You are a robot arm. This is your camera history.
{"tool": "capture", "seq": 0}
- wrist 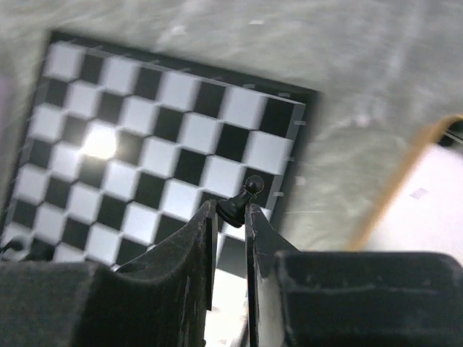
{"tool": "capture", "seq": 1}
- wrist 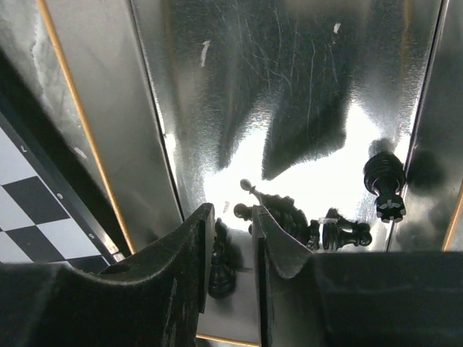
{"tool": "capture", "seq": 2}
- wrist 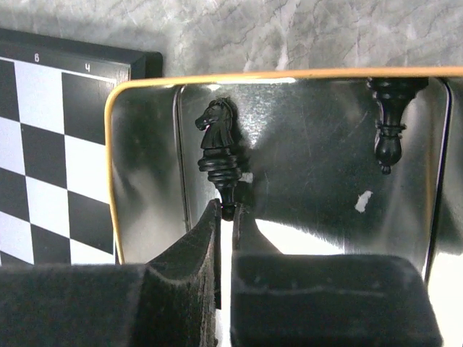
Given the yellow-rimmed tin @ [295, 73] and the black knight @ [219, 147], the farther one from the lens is the black knight.
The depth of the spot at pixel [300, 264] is 3 cm.
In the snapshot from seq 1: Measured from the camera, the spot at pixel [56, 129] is 18 cm away.
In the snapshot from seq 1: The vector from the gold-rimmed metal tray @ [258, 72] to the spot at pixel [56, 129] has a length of 12 cm.
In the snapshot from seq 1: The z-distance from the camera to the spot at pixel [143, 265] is 8 cm.
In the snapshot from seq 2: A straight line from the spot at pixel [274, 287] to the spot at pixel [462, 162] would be 11 cm long.
